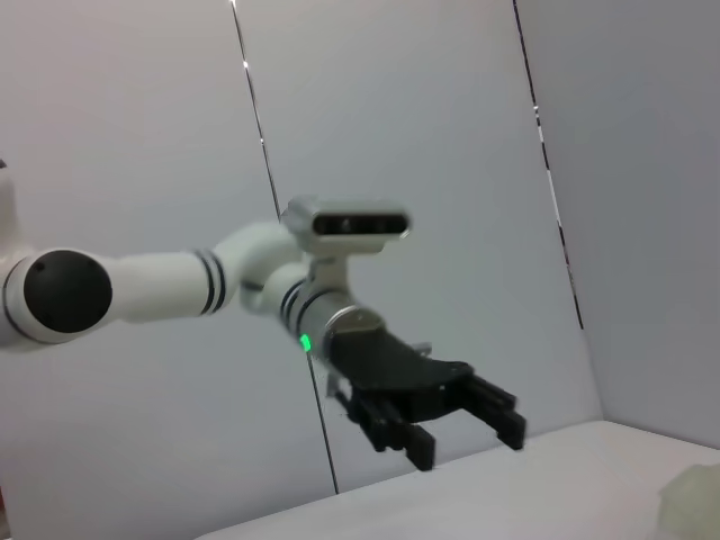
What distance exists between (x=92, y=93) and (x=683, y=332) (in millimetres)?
766

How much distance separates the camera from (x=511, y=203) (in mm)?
990

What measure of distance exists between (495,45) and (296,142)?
33.0cm

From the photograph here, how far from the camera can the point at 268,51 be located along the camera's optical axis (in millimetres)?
915

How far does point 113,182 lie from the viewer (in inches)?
33.72

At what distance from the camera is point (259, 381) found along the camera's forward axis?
89.7cm

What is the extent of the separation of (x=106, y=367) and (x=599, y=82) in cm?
70.6

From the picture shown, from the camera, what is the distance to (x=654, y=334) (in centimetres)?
84.7

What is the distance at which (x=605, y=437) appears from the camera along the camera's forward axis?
0.913 meters

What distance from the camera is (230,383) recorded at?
88.8 cm

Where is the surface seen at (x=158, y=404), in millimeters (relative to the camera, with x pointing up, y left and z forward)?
(-168, 265, 865)

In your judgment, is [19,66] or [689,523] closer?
[689,523]

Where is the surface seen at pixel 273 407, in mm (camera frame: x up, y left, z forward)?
(-180, 123, 899)

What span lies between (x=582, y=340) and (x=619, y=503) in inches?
13.70

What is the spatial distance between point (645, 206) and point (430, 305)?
0.306m

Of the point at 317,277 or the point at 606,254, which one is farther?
the point at 606,254

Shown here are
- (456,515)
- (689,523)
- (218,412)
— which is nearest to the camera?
(689,523)

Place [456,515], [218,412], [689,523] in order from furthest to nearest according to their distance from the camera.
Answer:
1. [218,412]
2. [456,515]
3. [689,523]

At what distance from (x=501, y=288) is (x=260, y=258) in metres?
0.485

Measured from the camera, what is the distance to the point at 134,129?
86.6 centimetres

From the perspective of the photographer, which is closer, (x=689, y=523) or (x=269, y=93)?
(x=689, y=523)

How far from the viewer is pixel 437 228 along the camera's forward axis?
3.157ft

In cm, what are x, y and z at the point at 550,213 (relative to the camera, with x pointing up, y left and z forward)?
(8.6, -26.9, 100.3)
